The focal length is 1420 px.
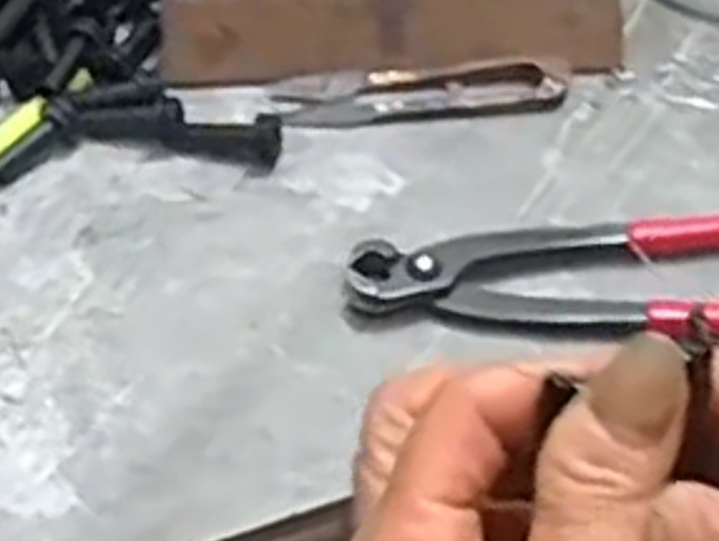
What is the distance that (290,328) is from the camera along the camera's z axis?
1.600 feet

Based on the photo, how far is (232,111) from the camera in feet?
1.81

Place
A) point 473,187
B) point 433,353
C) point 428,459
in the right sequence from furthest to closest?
point 473,187 → point 433,353 → point 428,459

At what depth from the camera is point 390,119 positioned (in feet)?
1.82

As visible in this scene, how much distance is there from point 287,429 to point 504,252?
10.1cm

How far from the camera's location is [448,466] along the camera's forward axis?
11.37 inches

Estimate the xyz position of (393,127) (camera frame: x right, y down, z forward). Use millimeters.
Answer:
(13, -56, 554)

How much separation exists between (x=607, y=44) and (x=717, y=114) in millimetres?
53

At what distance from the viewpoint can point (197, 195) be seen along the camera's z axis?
0.53m

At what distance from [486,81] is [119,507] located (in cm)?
23.0

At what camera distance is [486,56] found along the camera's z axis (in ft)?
1.86

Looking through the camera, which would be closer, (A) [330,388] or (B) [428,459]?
(B) [428,459]

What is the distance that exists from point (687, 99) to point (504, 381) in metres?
0.31

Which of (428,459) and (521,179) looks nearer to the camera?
(428,459)

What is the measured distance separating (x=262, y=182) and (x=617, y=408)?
0.28 metres

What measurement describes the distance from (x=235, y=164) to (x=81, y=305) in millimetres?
83

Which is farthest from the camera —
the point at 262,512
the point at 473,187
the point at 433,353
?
the point at 473,187

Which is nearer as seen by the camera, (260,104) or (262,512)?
(262,512)

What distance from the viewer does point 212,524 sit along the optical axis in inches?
17.14

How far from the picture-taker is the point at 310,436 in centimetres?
46.1

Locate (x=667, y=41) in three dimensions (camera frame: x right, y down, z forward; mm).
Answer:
(128, -95, 591)

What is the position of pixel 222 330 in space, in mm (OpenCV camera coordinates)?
(-47, 21, 486)

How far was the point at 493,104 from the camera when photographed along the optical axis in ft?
1.84
